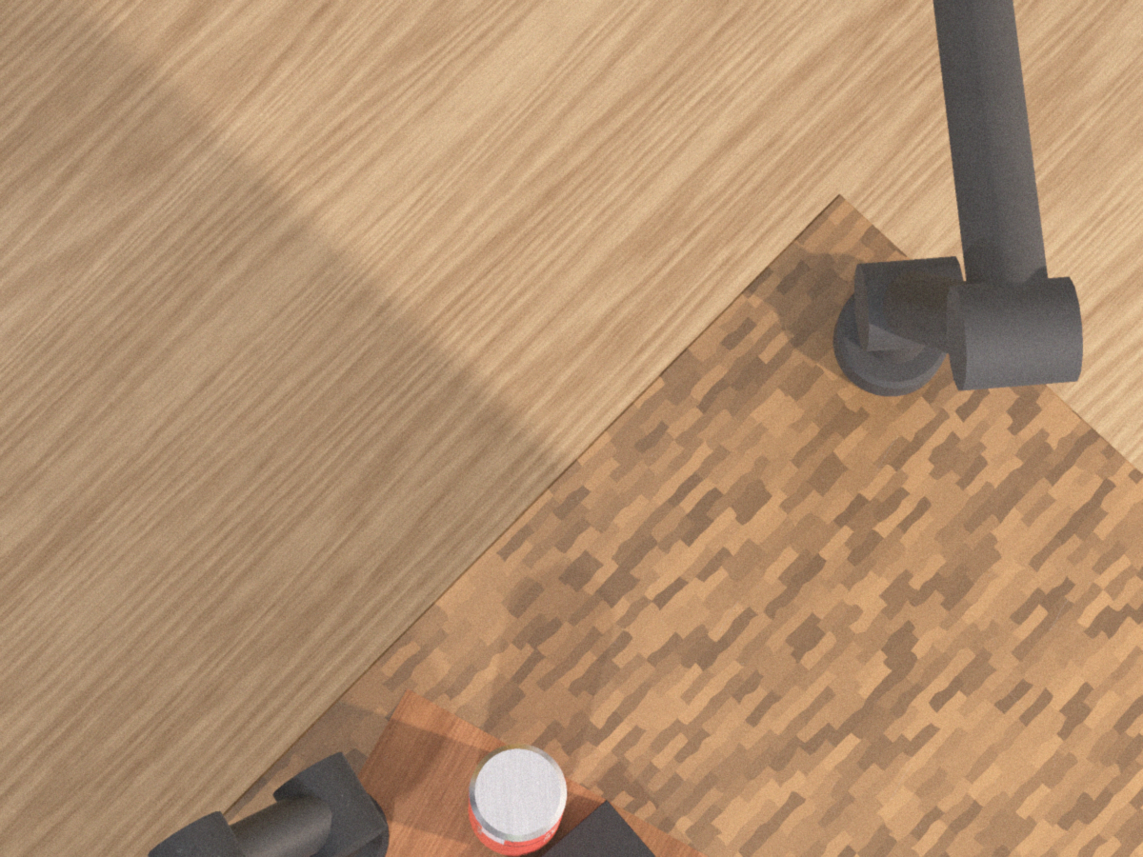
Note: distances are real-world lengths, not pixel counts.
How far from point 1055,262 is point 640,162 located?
1.414 ft

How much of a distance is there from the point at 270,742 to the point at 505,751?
97.3cm

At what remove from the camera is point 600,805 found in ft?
7.356

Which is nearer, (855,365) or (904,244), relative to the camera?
(855,365)

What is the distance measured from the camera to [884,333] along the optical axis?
7.272 ft

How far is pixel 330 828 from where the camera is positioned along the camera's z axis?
6.700 ft

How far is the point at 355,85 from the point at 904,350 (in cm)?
110.6

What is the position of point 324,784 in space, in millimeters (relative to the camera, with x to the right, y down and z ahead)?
(-158, 228, 2048)

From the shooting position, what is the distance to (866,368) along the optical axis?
2.313 metres

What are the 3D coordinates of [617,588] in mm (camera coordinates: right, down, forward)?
(33, 116, 2307)

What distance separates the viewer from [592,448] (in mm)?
2329

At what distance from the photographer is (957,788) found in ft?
7.495

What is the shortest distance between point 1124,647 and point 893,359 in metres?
0.267

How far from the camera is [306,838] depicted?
2.026 metres

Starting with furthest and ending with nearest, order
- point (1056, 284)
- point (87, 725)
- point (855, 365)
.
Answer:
point (87, 725) > point (855, 365) > point (1056, 284)

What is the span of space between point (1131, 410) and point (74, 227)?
3.517 feet

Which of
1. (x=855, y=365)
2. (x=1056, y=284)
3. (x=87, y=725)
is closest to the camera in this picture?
(x=1056, y=284)

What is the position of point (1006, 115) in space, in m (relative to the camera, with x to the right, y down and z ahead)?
(0.257, -0.185, 1.892)

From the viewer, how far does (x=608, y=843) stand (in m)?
2.236

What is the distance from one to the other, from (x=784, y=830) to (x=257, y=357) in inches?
42.31

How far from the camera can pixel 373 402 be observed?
124.80 inches

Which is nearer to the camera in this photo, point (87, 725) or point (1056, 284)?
point (1056, 284)
